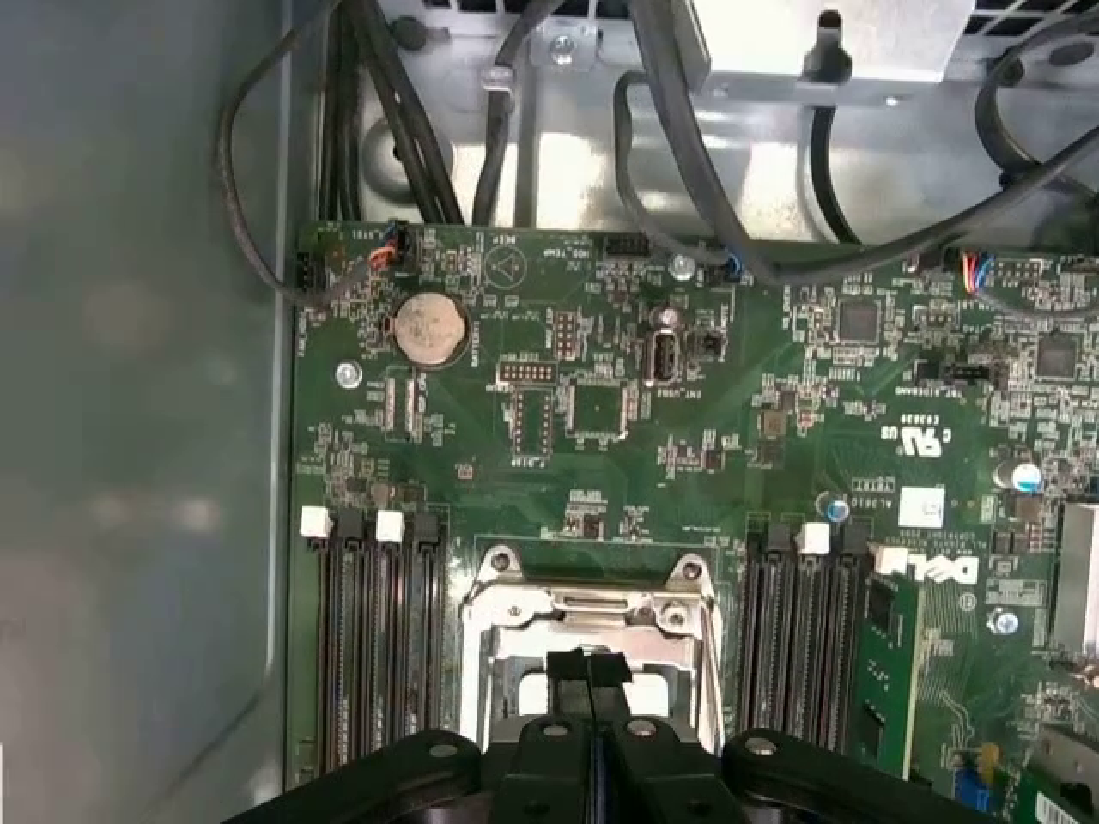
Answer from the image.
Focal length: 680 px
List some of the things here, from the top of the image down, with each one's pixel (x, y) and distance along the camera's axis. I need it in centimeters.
1. black cable: [653, 26], 12.1 cm
2. black cable: [383, 47], 19.8 cm
3. black cable: [349, 86], 20.9 cm
4. black cable: [500, 103], 20.7 cm
5. black cable: [622, 115], 20.7 cm
6. black cable: [819, 143], 19.9 cm
7. black cable: [407, 150], 20.4 cm
8. green motherboard: [873, 474], 19.9 cm
9. silver capacitor: [1015, 474], 19.0 cm
10. black RAM slot: [849, 577], 19.4 cm
11. black RAM slot: [807, 642], 19.9 cm
12. black RAM slot: [380, 642], 20.3 cm
13. black RAM slot: [399, 644], 20.2 cm
14. black RAM slot: [428, 701], 20.3 cm

